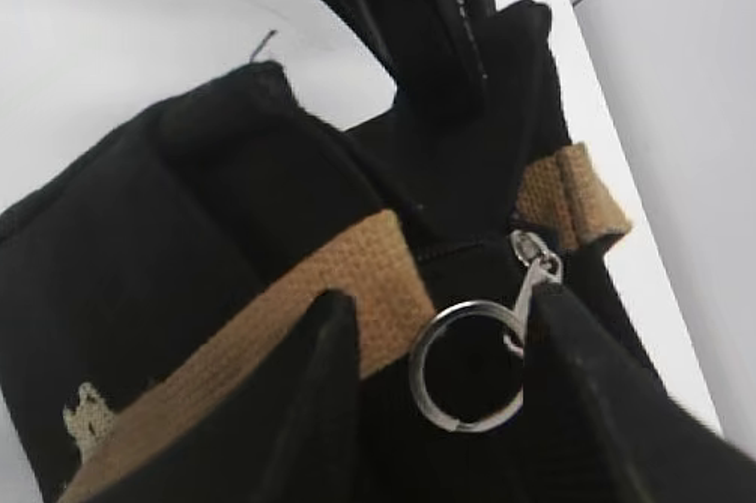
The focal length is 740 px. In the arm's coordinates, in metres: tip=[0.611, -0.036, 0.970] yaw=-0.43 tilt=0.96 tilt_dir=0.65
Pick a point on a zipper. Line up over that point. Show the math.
Zipper: pixel (466, 367)
Going straight down, the gripper lands at: (399, 363)
Offset right in the picture: about 0.016 m
Offset up in the picture: about 0.002 m
Picture right, in the arm's axes = (cos(yaw), sin(yaw)) = (cos(-0.43), sin(-0.43)) = (0.909, -0.417)
Picture up, in the arm's axes = (-sin(yaw), cos(yaw)) = (0.417, 0.909)
Move = offset right * picture right + offset up * picture up = 0.016 * (0.909, -0.417) + 0.002 * (0.417, 0.909) = (0.015, -0.005) m
New position = tip + move = (0.611, -0.036) + (0.015, -0.005) = (0.626, -0.041) m
Length of the move = sqrt(0.015^2 + (-0.005)^2) = 0.016 m
Lined up before moving (within 0.02 m)? 0.016 < 0.02, so yes
